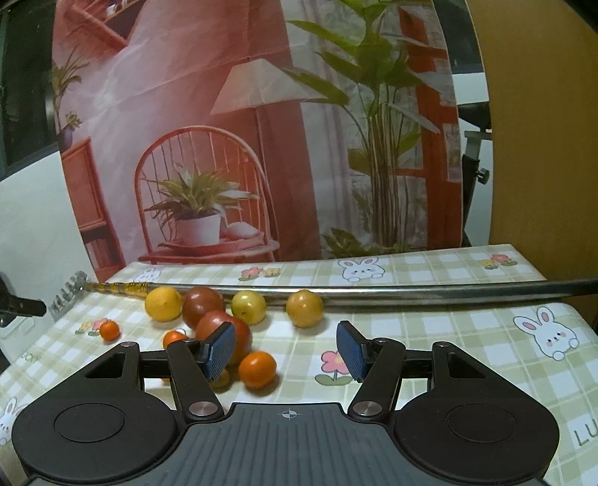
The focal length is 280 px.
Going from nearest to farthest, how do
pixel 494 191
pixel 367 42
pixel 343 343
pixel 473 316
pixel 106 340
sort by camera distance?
pixel 343 343 < pixel 473 316 < pixel 106 340 < pixel 494 191 < pixel 367 42

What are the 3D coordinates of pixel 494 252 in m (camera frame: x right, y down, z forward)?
(0.393, -0.017, 0.424)

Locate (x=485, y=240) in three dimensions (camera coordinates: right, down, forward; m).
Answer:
(0.721, -0.078, 0.830)

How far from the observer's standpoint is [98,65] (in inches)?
22.13

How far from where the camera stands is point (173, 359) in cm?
8.3

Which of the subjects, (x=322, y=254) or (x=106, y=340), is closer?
(x=106, y=340)

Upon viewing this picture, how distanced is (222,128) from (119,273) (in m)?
0.459

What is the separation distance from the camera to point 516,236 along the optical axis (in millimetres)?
415

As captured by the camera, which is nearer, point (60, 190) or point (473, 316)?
point (473, 316)

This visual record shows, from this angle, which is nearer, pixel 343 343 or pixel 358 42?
pixel 343 343

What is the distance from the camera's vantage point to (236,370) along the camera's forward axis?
0.295m

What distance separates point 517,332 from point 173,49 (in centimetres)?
92.0

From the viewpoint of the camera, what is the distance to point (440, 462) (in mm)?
36

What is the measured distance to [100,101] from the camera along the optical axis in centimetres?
61.5

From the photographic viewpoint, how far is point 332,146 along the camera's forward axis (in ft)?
2.021

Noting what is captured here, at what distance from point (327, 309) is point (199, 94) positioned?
23.69 inches

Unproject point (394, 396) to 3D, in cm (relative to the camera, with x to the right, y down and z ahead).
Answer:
(2.8, 3.5, 6.3)

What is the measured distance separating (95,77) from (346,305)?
3.150 ft

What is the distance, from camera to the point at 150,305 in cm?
38.3

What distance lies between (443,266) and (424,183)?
283mm

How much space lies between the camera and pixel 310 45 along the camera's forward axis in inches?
20.05

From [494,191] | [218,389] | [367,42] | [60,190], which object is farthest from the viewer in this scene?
[60,190]

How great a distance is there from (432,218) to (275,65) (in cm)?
53.9
